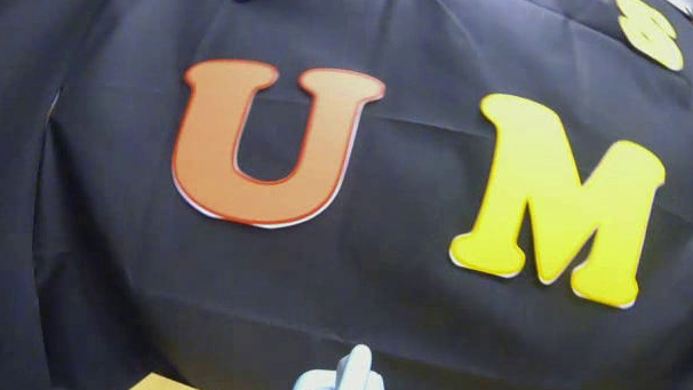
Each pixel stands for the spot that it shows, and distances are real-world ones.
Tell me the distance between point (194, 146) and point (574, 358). About 68.9 cm.
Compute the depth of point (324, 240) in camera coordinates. About 47.9 cm from the camera.
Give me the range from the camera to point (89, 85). About 48.5 cm.
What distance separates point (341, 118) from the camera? Approximately 49.7 cm.
